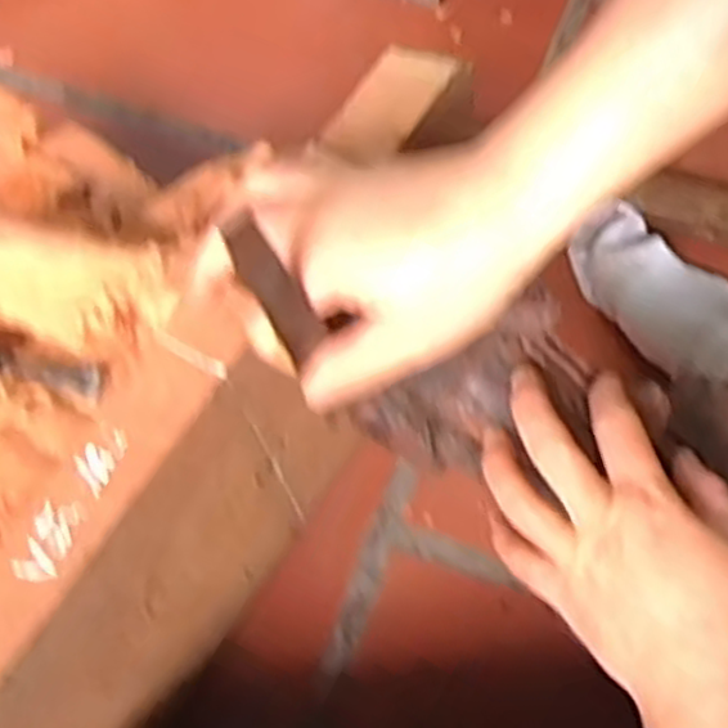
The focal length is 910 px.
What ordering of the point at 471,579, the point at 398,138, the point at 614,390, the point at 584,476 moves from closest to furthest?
1. the point at 584,476
2. the point at 614,390
3. the point at 398,138
4. the point at 471,579

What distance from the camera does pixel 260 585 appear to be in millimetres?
575

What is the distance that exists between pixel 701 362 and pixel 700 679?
29.6 cm

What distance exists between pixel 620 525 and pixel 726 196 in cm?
38.1

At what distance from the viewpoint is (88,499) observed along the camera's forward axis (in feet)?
1.274

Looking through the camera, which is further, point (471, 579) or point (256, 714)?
point (471, 579)

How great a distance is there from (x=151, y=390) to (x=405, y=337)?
0.453ft

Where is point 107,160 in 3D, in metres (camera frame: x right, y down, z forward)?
(-0.175, -0.139, 0.616)

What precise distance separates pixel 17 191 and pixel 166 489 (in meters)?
0.312

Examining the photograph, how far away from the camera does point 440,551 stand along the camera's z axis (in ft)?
1.997

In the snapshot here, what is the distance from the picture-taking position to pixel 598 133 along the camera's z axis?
28.8 cm

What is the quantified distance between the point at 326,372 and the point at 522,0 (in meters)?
0.569

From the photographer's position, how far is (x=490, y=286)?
317 mm

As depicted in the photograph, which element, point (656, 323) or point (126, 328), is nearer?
point (126, 328)

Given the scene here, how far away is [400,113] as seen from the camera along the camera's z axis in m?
0.478

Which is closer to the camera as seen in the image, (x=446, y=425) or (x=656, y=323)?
(x=446, y=425)

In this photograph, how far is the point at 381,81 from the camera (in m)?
0.488

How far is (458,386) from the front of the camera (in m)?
0.431

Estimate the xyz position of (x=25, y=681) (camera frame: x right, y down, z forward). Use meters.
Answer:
(-0.136, 0.127, 0.373)

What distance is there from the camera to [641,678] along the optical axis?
37.6cm

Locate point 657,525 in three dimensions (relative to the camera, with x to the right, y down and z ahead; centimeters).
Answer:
(12.0, 6.6, 37.5)

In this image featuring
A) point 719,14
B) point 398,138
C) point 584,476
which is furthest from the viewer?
point 398,138

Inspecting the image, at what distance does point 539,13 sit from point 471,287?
1.870 feet
